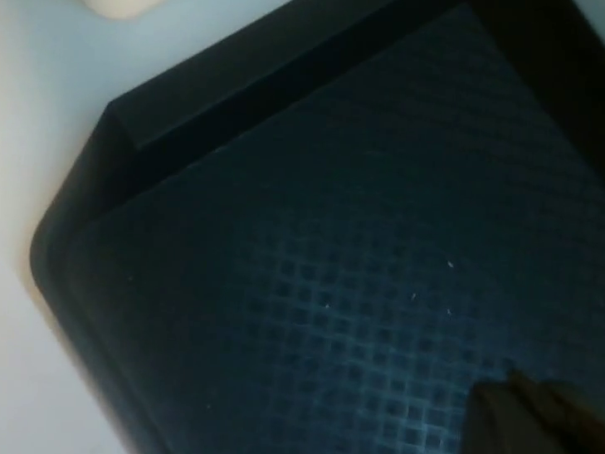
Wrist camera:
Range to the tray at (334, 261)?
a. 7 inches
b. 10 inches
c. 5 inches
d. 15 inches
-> d.
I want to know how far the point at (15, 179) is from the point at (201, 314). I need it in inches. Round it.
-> 4 inches
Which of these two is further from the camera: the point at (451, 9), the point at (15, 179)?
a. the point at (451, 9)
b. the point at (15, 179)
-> a.
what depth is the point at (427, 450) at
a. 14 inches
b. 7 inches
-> a.
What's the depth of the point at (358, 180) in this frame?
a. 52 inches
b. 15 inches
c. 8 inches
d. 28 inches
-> b.
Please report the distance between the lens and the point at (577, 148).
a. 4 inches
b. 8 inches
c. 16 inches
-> c.
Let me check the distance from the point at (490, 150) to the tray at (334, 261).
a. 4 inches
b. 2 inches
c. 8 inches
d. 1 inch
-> a.
